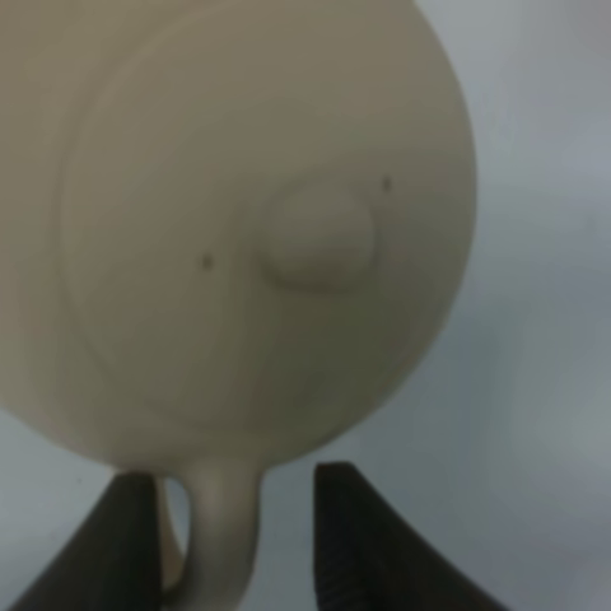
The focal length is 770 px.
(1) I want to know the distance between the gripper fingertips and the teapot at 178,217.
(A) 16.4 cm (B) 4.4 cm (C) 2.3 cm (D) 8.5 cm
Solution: (B)
